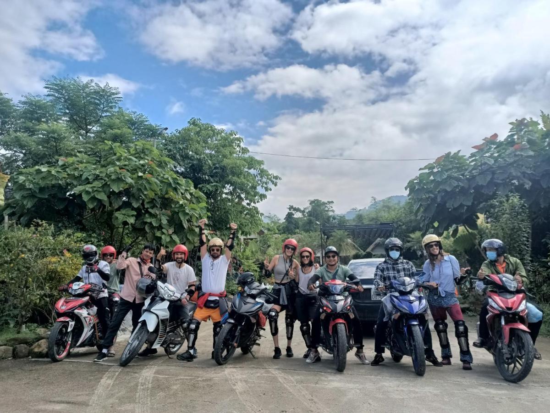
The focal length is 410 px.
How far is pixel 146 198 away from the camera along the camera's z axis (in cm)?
910

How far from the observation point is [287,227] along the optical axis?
50.0m

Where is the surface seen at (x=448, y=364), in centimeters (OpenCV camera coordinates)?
(228, 208, 538)

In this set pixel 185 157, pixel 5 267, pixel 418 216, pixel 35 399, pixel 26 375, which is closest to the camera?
pixel 35 399

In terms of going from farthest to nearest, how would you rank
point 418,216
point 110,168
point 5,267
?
point 418,216 → point 110,168 → point 5,267

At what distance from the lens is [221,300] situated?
5.83 meters

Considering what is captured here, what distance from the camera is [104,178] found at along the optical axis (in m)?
8.70

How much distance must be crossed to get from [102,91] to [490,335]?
1789cm

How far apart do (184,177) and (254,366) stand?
954 cm

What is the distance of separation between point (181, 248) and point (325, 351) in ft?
8.82

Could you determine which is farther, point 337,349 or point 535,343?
point 535,343

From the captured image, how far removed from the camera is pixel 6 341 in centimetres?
607

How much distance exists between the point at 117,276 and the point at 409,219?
30750mm

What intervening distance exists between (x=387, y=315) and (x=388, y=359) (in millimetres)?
976

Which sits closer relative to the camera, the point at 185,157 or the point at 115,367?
the point at 115,367

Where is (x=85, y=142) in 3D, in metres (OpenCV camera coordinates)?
(-6.83, -2.30, 14.73)

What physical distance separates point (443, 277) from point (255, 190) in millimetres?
10178

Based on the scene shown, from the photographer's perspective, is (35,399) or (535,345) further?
(535,345)

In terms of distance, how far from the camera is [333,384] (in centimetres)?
456

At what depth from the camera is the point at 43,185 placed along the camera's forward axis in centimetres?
866

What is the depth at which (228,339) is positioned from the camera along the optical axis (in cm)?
544

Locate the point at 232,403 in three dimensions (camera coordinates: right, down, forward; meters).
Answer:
(-0.42, 1.92, 3.99)

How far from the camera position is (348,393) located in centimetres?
426
